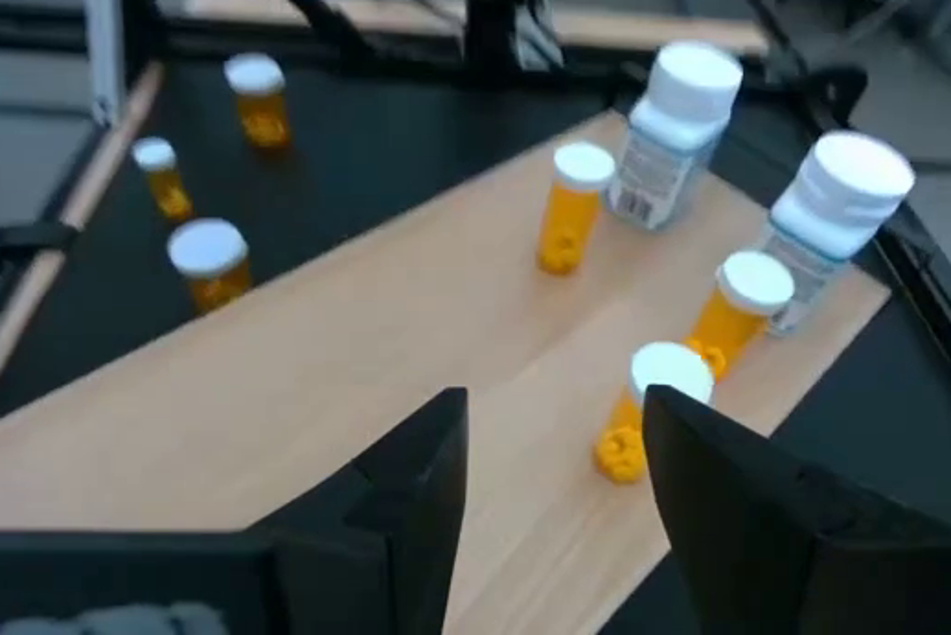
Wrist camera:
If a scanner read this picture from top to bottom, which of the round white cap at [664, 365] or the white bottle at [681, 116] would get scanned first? The white bottle
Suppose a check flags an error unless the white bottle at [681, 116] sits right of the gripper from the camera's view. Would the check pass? Yes
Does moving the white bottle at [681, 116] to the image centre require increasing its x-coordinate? No
